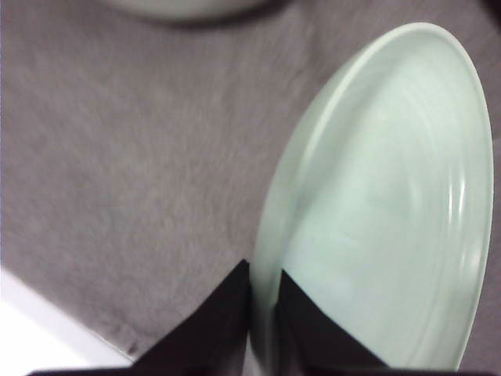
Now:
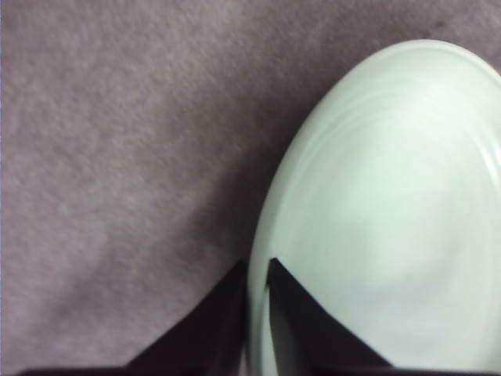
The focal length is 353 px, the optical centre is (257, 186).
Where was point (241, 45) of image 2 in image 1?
[171, 109]
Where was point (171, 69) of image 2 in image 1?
[135, 128]
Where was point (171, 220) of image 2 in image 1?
[142, 205]
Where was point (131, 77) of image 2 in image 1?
[116, 135]
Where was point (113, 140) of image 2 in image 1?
[109, 167]
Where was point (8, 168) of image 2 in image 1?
[61, 187]
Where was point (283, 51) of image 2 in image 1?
[195, 108]
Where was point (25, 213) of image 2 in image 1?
[69, 208]
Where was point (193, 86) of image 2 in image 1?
[148, 134]
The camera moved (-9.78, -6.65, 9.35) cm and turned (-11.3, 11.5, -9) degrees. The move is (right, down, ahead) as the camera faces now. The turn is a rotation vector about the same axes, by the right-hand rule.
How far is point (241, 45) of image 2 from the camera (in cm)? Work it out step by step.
In image 1: (171, 109)
Lens distortion: small
Without the rotation = (171, 109) rotated by (11.3, -11.5, 9) degrees = (103, 2)
Shift in x = 103 - 241 = -138 px
Pixels from centre = 103 - 257 = -154 px
Depth = (focal length * move right - pixels from centre * move ahead) / shift = (353 * (-9.78) - (-154) * 9.35) / (-138) = (-3452.34 - (-1439.9)) / (-138) = -2012.44 / (-138) = 14.6 cm
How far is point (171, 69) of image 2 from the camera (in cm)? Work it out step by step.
In image 1: (135, 128)
Lens distortion: small
Without the rotation = (135, 128) rotated by (11.3, -11.5, 9) degrees = (56, 15)
Shift in x = 56 - 171 = -115 px
Pixels from centre = 56 - 257 = -201 px
Depth = (focal length * move right - pixels from centre * move ahead) / shift = (353 * (-9.78) - (-201) * 9.35) / (-115) = (-3452.34 - (-1879.35)) / (-115) = -1572.99 / (-115) = 13.7 cm
